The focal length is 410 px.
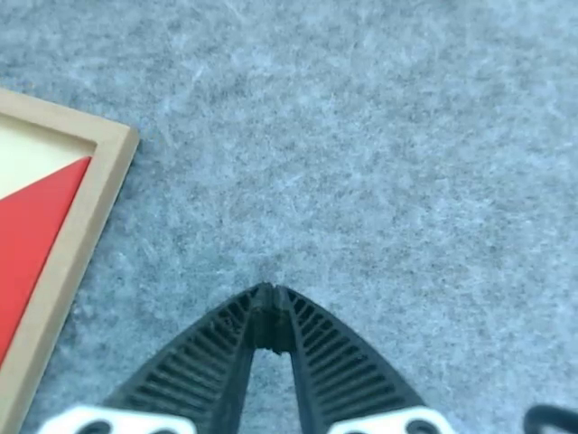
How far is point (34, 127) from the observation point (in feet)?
0.513

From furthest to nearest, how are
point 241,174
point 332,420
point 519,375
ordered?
point 241,174, point 519,375, point 332,420

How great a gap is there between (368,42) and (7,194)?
0.149m

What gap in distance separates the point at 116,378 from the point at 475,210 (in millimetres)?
134

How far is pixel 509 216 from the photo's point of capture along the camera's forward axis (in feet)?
0.443

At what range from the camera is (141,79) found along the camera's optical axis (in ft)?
0.532

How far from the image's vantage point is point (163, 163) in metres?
0.153

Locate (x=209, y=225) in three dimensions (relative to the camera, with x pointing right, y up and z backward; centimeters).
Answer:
(-3.2, -0.3, -14.6)

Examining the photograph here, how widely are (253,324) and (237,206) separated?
0.050m

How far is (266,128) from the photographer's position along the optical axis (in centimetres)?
15.1

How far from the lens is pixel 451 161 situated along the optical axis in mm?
141

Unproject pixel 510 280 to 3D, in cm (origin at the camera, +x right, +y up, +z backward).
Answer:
(6.8, -2.0, -13.1)

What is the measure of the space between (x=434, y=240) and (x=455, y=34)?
0.252 feet

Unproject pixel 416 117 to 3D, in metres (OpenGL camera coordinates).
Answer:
(0.042, 0.036, -0.145)

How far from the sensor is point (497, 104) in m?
0.143

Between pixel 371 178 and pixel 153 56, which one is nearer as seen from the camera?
pixel 371 178

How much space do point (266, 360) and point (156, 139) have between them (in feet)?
0.298

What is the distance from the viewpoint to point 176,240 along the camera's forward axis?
0.146m

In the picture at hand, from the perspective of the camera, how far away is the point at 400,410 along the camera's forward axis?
8.0 centimetres

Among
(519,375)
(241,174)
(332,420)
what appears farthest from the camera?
(241,174)

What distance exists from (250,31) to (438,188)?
0.308ft

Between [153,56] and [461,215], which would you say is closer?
[461,215]

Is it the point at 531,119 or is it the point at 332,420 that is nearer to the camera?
the point at 332,420
